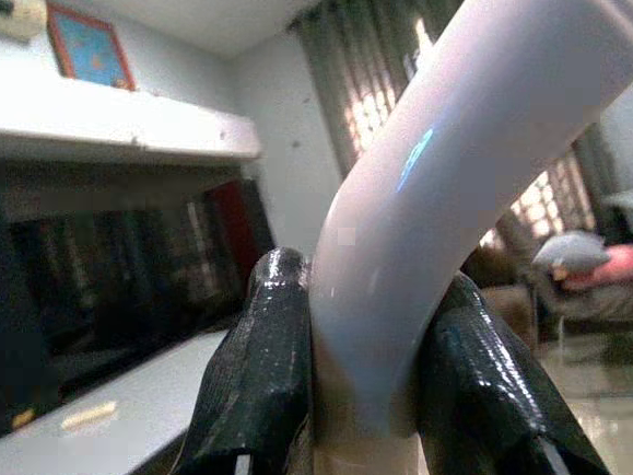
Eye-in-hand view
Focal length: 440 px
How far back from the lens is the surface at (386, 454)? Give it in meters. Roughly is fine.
0.07m.

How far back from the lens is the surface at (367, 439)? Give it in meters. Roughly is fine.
0.07m.

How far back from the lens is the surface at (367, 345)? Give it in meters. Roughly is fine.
0.07m.

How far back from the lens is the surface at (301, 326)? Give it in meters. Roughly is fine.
0.07m.

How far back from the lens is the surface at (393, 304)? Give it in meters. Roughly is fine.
0.06m.

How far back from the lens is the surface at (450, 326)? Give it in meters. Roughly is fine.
0.06m.

